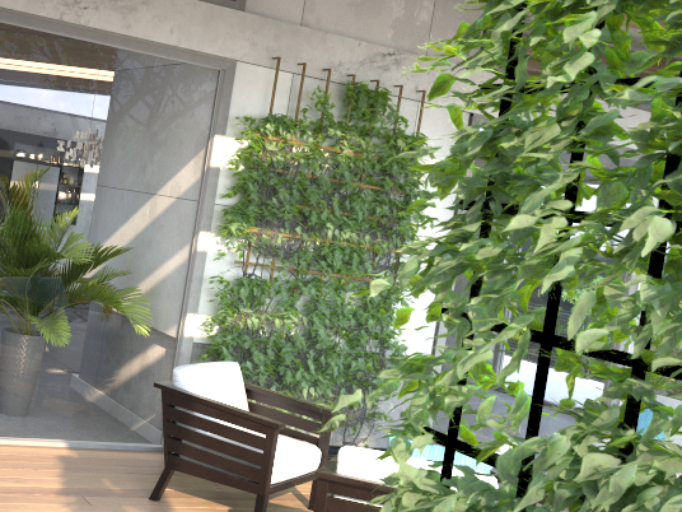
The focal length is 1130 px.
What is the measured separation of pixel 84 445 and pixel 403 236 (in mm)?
2678

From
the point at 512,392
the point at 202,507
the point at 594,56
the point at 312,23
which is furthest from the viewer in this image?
the point at 312,23

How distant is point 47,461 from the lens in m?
6.68

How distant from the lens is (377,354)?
8.15 meters

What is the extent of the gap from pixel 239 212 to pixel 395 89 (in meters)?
1.57

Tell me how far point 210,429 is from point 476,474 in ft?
13.8

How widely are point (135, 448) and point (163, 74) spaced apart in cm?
246

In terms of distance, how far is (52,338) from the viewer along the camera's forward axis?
704 cm

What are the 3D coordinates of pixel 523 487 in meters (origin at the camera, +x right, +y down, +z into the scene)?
(0.30, 0.38, 1.89)

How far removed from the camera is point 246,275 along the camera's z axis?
7.54 metres

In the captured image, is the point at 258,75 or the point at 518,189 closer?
the point at 518,189

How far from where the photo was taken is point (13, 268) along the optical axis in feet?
22.5

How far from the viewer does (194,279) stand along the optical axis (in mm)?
7465

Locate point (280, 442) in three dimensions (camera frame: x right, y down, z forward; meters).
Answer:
(-0.34, 1.05, 6.40)

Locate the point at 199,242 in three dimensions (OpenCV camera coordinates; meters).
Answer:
(-0.94, -0.09, 7.46)

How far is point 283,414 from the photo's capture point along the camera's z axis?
6.79 meters

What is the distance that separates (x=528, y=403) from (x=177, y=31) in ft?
18.7

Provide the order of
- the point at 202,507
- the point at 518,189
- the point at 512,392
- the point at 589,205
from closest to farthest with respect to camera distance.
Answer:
1. the point at 518,189
2. the point at 512,392
3. the point at 202,507
4. the point at 589,205

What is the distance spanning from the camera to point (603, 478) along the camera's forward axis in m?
1.68

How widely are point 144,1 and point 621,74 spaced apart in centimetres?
562

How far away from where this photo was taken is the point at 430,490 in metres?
2.03

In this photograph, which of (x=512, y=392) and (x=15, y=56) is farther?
(x=15, y=56)

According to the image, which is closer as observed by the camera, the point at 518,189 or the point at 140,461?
the point at 518,189
